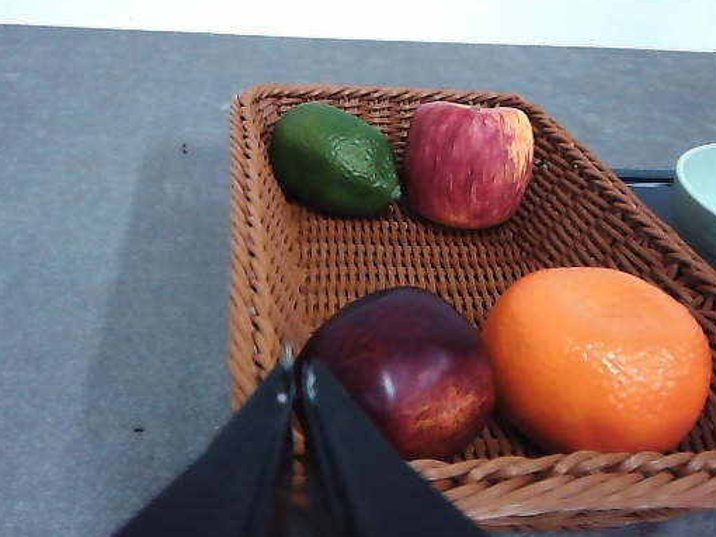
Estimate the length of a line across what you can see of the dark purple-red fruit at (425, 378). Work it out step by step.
Actual size ≈ 5.9 cm
Edges: (351, 304), (479, 432)
Apparent size = √((479 - 351)² + (432 - 304)²) = 181 px
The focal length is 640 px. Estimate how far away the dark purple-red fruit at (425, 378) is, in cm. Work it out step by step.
Distance = focal length · actual size / apparent size = 640 · 5.9 / 181 = 20.9 cm
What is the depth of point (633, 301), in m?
0.228
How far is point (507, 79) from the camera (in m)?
0.645
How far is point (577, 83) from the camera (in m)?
0.647
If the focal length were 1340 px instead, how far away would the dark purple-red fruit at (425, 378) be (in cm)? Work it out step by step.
Distance = focal length · actual size / apparent size = 1340 · 5.9 / 181 = 43.7 cm
